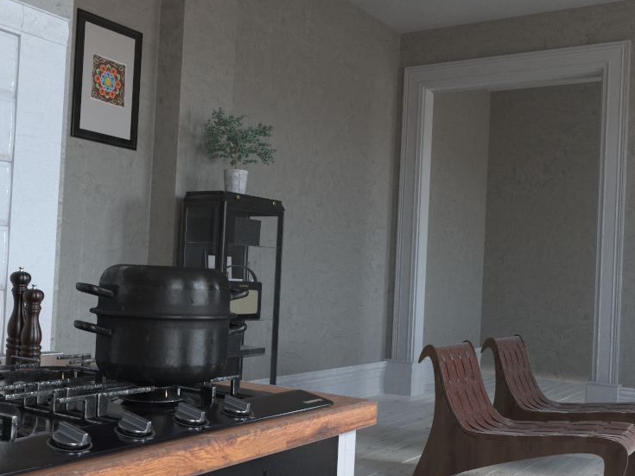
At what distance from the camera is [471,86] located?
6805 mm

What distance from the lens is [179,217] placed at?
441 cm

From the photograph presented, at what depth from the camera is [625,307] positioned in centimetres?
589

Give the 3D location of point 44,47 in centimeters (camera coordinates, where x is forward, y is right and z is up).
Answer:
(149, -53, 37)

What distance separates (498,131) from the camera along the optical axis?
9.01 m

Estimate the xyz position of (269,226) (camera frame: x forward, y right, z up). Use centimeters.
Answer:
(443, -28, 6)

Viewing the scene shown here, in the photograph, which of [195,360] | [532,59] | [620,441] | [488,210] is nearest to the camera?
[195,360]

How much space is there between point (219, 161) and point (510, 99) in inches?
206

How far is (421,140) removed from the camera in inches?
272

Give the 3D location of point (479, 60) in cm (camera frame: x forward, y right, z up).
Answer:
(666, 139, 153)

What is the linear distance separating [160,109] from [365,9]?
8.90 feet

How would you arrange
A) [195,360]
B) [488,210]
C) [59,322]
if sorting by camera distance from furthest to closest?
[488,210] > [59,322] > [195,360]

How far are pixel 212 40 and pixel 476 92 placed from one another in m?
4.79

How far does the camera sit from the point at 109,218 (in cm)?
423

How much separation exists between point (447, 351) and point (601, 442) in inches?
34.7

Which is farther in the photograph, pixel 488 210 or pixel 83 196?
pixel 488 210

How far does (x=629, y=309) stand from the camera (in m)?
5.87

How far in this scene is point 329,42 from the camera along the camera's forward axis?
6.11m

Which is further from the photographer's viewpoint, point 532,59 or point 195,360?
point 532,59

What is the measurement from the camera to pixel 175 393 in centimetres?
99

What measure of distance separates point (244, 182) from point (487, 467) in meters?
2.11

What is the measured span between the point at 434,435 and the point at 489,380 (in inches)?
181

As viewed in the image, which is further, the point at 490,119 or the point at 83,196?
the point at 490,119
